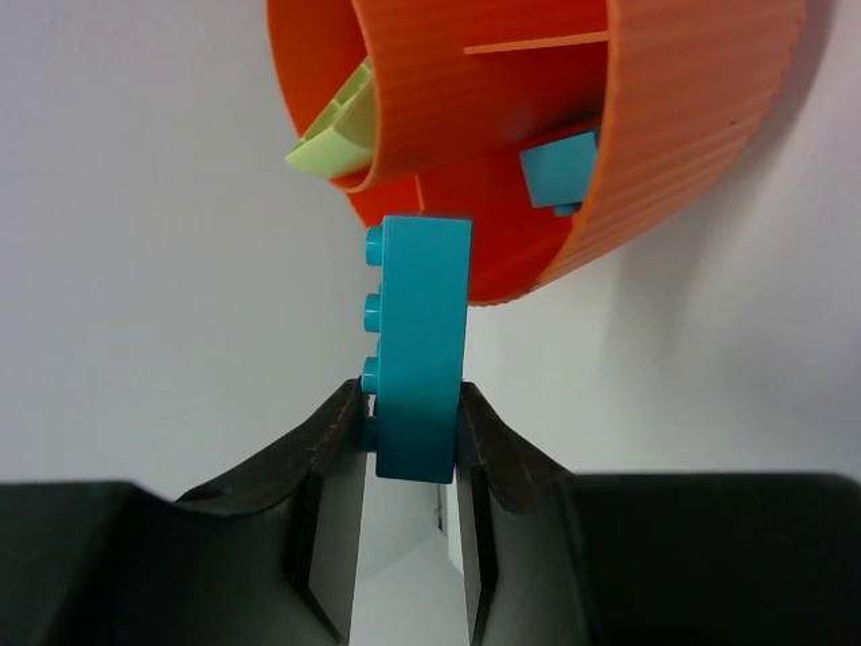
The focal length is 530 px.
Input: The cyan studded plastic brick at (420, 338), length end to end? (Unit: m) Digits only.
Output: 0.065
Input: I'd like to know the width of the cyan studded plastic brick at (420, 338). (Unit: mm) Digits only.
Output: 21
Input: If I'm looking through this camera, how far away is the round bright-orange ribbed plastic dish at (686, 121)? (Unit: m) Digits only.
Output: 0.114
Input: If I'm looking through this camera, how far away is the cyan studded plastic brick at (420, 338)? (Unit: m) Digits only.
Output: 0.126
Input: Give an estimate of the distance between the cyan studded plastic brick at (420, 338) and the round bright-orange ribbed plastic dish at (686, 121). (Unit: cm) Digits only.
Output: 7.6
